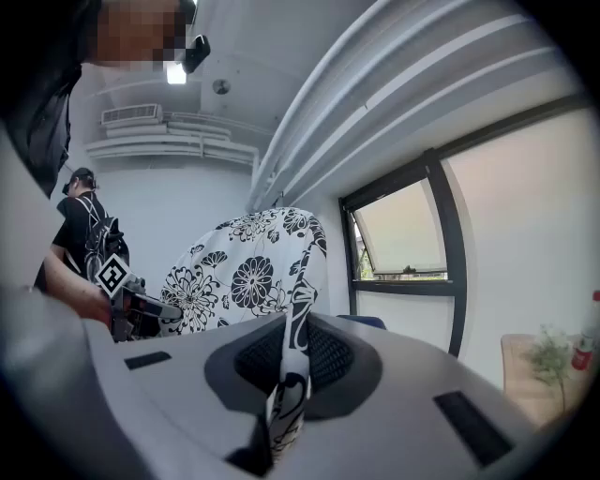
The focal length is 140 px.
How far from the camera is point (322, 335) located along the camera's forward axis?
0.258 ft

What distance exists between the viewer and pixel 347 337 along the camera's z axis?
0.067 m

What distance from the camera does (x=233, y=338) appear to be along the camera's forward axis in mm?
64

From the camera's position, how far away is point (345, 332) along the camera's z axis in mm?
73

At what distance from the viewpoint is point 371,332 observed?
7.0cm

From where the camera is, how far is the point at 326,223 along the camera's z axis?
0.950 m
